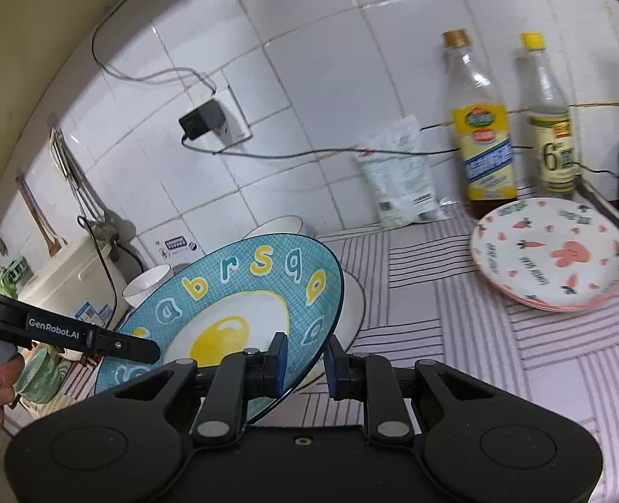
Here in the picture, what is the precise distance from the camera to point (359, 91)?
389 mm

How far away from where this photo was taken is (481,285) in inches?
11.37

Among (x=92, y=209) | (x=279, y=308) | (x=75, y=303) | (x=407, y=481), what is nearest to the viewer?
(x=407, y=481)

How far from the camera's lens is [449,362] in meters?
0.23

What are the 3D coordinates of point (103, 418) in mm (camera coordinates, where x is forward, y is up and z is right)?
(49, -36, -46)

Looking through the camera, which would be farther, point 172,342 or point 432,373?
point 172,342

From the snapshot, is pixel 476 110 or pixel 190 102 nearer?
pixel 476 110

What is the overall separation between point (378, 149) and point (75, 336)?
0.41 m

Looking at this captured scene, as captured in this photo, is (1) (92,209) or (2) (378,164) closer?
(2) (378,164)

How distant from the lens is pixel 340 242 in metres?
0.48

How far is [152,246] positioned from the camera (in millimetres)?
638

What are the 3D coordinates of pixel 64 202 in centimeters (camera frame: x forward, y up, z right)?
(62.1, 14.8, -66.6)

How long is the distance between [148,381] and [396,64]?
0.44m

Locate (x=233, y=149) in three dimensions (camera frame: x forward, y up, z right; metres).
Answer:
(0.475, 0.171, -0.124)

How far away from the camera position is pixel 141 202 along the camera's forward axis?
1.876ft

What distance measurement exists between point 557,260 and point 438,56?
0.31 meters

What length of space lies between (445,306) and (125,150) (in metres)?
0.61

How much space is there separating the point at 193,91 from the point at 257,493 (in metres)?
0.52

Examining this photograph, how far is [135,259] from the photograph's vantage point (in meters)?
0.67

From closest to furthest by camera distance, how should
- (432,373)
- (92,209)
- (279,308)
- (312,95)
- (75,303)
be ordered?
(432,373) → (279,308) → (312,95) → (75,303) → (92,209)

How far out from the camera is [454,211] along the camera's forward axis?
427mm

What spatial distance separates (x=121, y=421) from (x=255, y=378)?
0.155ft

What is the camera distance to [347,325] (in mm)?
297
